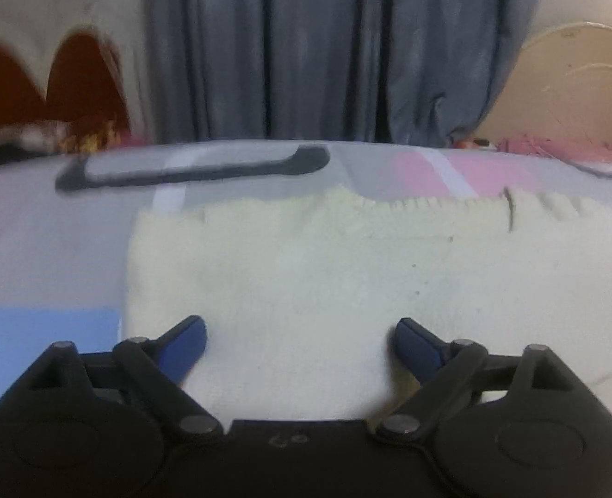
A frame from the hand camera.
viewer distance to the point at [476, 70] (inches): 36.1
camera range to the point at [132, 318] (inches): 5.7
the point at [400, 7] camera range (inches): 32.2
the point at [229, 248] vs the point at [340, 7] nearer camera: point at [229, 248]
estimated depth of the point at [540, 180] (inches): 10.8
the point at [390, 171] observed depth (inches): 10.4
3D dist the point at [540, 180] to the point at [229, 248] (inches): 11.5
